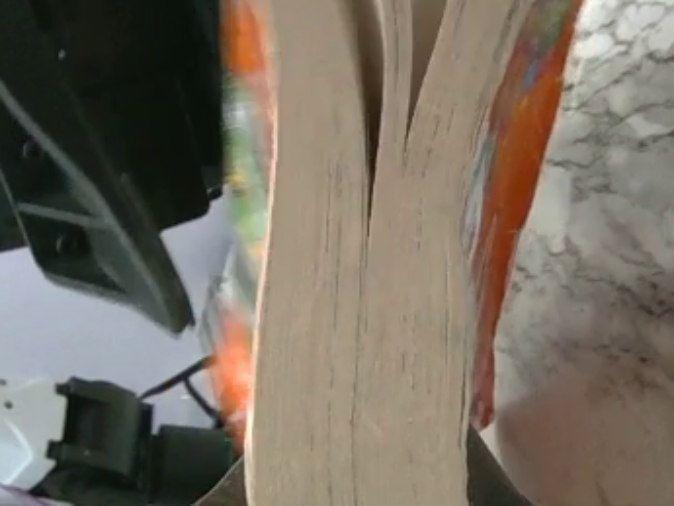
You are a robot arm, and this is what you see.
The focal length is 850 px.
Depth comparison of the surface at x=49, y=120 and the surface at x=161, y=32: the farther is the surface at x=161, y=32.
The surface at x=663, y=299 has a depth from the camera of 234 mm.
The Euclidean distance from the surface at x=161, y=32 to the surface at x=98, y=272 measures 77 mm.
